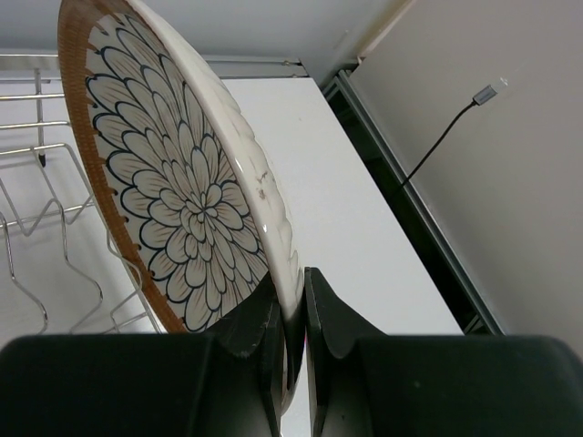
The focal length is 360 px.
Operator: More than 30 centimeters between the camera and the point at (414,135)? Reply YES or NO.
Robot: YES
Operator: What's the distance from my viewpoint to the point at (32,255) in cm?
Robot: Around 29.3 centimeters
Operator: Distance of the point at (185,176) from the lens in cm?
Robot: Around 19.8 centimeters
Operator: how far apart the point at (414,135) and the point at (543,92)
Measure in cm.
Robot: Around 23.4 centimeters
